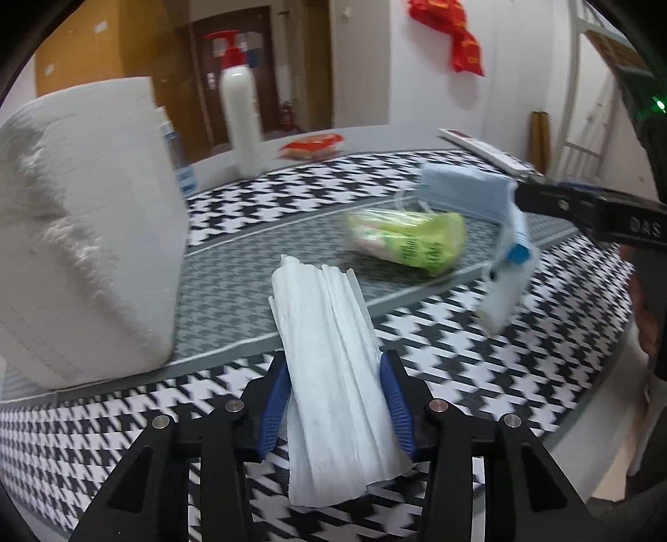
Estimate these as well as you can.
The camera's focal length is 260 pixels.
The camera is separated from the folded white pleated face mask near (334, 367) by 11 centimeters.
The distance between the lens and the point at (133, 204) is 11 centimeters.
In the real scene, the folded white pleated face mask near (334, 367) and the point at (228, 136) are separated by 388 centimeters, point to point.
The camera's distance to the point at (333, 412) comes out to 9 centimeters.
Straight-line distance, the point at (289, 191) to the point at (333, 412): 23 centimeters.
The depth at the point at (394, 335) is 14 centimeters.
